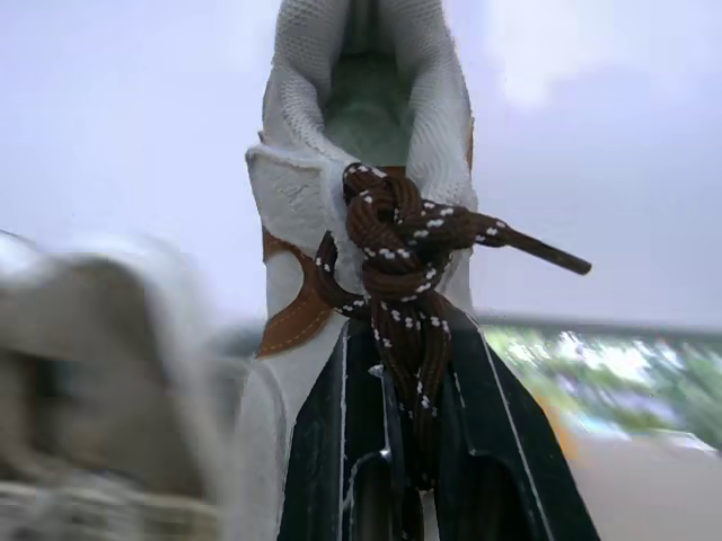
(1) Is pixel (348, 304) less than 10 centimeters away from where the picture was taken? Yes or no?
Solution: Yes
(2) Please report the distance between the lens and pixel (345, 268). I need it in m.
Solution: Maybe 0.085 meters.
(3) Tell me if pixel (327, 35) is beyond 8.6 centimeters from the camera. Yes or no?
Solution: Yes
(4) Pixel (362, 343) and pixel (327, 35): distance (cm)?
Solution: ~7.9 centimeters
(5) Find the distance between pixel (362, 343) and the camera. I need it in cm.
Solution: Depth: 7.4 centimeters.
